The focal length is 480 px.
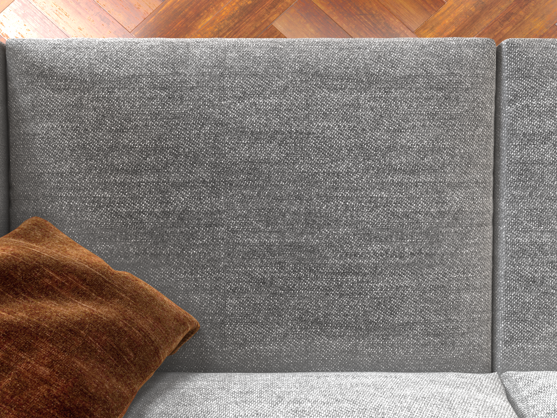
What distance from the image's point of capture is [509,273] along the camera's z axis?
118 cm

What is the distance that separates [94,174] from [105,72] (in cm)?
24

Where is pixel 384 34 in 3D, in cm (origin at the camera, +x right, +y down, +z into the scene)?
(34, -59, 153)

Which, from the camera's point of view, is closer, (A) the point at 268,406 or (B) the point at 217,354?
(A) the point at 268,406

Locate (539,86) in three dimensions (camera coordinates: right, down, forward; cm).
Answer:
(62, -32, 115)

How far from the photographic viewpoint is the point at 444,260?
116 centimetres

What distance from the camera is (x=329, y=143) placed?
45.4 inches

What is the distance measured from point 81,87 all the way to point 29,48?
162 millimetres

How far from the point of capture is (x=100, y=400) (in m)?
0.88

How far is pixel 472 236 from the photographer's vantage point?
1.17m

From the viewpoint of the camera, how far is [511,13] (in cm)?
151

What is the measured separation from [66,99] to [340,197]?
0.69 metres

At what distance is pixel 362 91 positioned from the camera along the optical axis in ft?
3.80

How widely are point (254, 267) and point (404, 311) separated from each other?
1.25 feet

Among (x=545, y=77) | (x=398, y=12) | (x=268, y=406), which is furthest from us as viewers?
(x=398, y=12)

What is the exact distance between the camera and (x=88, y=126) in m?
1.14

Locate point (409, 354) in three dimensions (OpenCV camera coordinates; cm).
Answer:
(32, 33, 118)

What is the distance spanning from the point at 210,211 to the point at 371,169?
1.30 feet

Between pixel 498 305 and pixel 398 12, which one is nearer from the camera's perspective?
pixel 498 305

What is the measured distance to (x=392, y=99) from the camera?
1.15 meters

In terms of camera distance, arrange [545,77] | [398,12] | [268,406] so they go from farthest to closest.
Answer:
[398,12], [545,77], [268,406]

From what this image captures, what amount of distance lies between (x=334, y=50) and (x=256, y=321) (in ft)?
2.26

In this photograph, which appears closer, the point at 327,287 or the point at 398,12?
the point at 327,287
